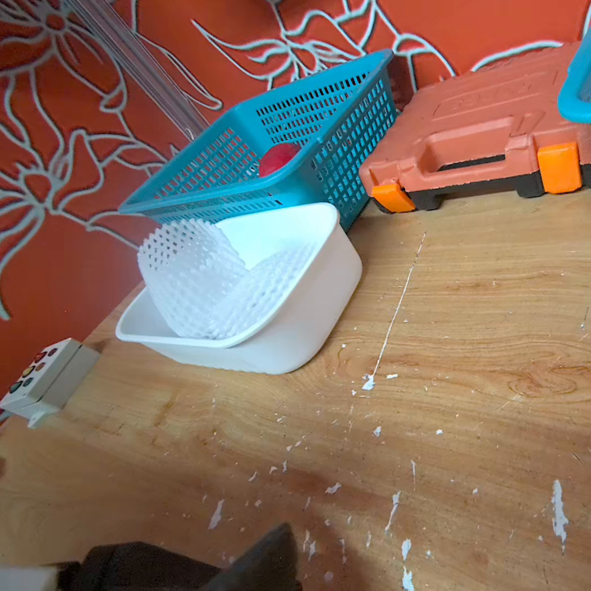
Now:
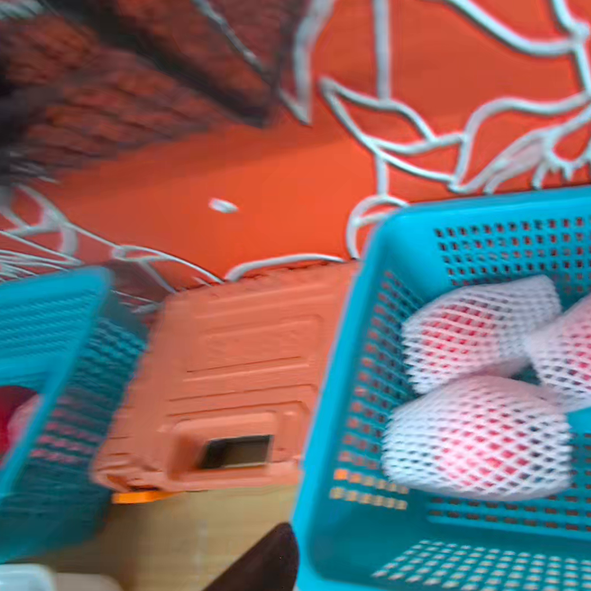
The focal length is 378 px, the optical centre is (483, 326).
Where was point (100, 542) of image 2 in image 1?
hidden
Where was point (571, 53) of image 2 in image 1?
out of view
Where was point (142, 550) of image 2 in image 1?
[375, 246]
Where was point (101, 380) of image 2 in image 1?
[370, 122]
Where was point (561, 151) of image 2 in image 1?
out of view
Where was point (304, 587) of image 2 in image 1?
[578, 110]
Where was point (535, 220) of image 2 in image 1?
out of view
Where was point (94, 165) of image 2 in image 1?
out of view
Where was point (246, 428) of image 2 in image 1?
[481, 140]
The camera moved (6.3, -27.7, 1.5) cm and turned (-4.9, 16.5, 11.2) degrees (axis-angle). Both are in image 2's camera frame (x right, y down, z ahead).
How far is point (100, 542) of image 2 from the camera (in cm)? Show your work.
Match in image 1: hidden, so can't triangulate
Depth ~ 36.3 cm
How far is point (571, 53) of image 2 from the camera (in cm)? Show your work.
Match in image 1: out of view, so can't triangulate
Depth ~ 23.4 cm
